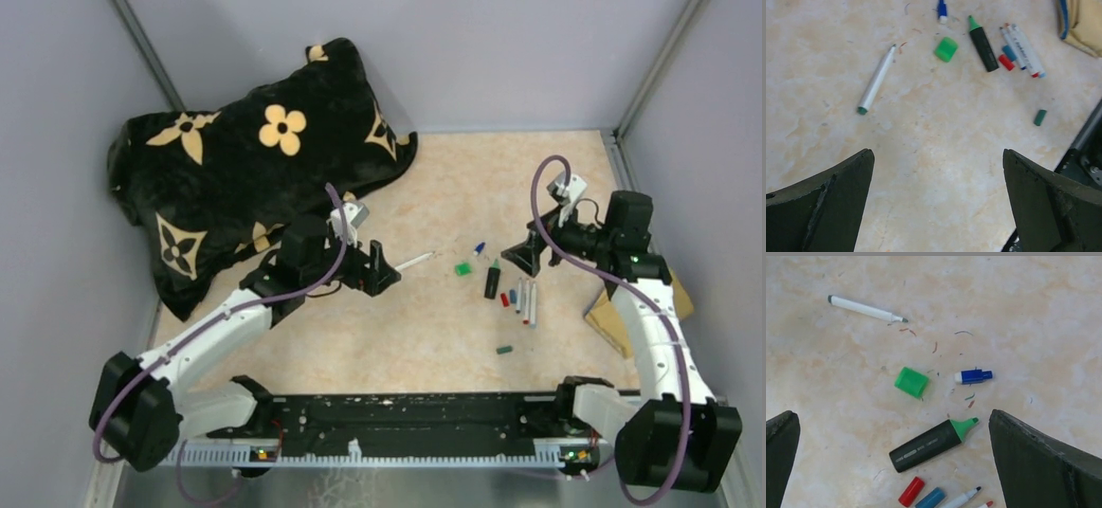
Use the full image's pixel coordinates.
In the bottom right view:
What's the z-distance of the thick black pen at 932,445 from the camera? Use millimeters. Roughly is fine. 322 millimetres.
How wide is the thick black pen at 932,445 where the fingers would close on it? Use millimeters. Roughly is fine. It measures about 26 millimetres.
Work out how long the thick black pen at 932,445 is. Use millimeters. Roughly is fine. Looks like 99 millimetres.
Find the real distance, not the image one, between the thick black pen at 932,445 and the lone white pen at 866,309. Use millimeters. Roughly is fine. Around 189 millimetres, point to point.
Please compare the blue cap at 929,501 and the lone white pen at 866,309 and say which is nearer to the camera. That's the blue cap.
